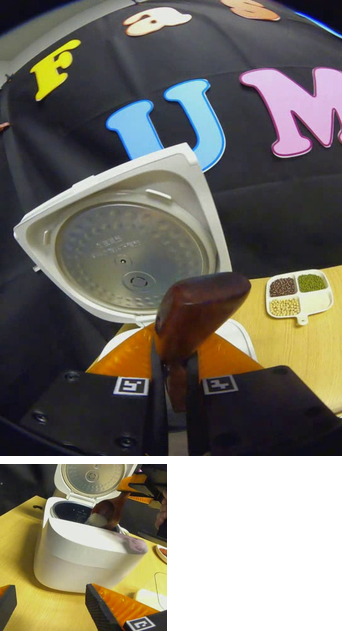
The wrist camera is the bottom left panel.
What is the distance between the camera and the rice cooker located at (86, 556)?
28.6 cm.

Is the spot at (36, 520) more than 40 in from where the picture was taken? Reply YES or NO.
NO.

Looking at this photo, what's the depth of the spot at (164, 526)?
22.9 cm.

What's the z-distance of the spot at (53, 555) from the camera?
28.8 cm.

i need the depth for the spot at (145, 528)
91.4 cm.

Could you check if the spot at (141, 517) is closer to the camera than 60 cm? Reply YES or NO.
NO.

